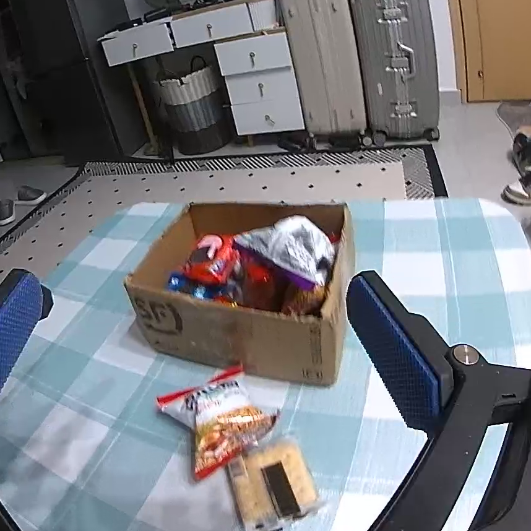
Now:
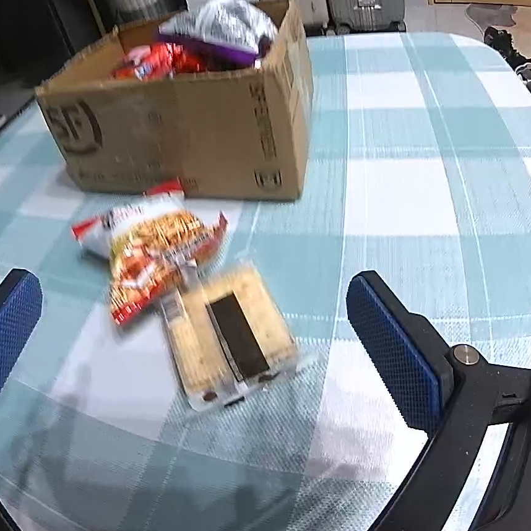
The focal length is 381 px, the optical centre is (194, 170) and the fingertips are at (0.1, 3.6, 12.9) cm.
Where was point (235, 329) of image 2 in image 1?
[280, 485]
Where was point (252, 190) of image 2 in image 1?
[298, 377]
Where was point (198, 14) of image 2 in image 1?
[270, 238]
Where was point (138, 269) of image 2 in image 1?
[216, 445]
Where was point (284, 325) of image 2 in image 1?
[313, 484]
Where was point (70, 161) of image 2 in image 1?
[149, 332]
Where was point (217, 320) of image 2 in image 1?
[268, 479]
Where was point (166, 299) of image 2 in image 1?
[232, 461]
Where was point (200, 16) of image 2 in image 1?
[272, 241]
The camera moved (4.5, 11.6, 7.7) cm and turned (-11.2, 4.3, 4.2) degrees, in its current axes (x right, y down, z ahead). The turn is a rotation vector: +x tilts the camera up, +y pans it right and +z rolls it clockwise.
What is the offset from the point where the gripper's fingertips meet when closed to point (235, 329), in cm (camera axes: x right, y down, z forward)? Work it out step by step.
Same point in image 1: (280, 485)
Lens distortion: too large to triangulate
Depth ~ 19.9 cm
Right of the camera ~ 2.3 cm
Down from the camera ~ 8.9 cm
From the fingertips = (right, down, depth) - fingertips = (2.3, 8.9, 19.9) - (0.1, 3.6, 12.9) = (2.2, 5.3, 7.0) cm
Between the fingers? no
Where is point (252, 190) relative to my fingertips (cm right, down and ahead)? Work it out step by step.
Same point in image 1: (298, 377)
Lens distortion: too large to triangulate
Depth ~ 29.0 cm
Right of the camera = (x - centre x) * depth / focal length = (252 - 194) * 29.0 / 381 = 4.4 cm
Down from the camera = (y - centre y) * depth / focal length = (190 - 170) * 29.0 / 381 = 1.5 cm
From the fingertips = (right, down, depth) - fingertips = (4.4, 1.5, 29.0) - (0.1, 3.6, 12.9) = (4.3, -2.1, 16.1) cm
Between the fingers? no
